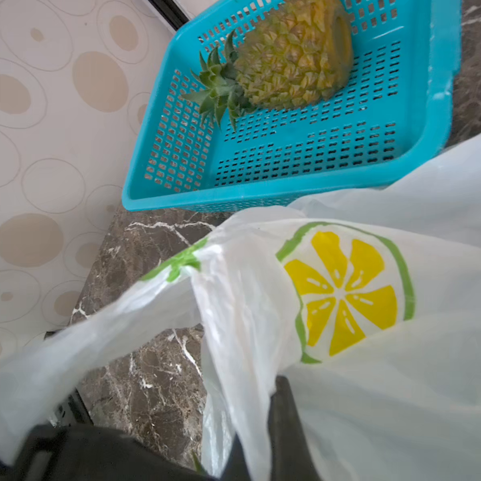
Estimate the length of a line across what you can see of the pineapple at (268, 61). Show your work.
Physical span ≈ 18.8 cm
Edges: (203, 83), (350, 35)
Span in the image = √((350 − 203)² + (83 − 35)²) = 155 px
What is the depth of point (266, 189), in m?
0.209
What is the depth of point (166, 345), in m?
0.378
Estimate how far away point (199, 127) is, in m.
0.418
